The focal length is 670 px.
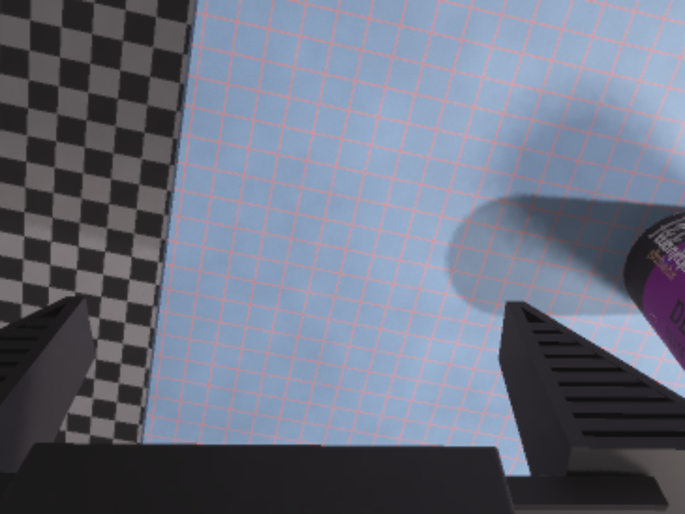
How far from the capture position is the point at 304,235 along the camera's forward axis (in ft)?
1.191

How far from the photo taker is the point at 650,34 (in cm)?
31.2

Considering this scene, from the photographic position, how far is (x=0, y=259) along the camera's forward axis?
143.9 cm

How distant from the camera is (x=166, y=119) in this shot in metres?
1.294

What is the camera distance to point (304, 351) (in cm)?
39.7

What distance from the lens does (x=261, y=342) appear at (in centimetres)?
39.5

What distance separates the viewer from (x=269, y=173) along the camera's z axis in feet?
1.139

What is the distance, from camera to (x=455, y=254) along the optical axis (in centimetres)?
36.7
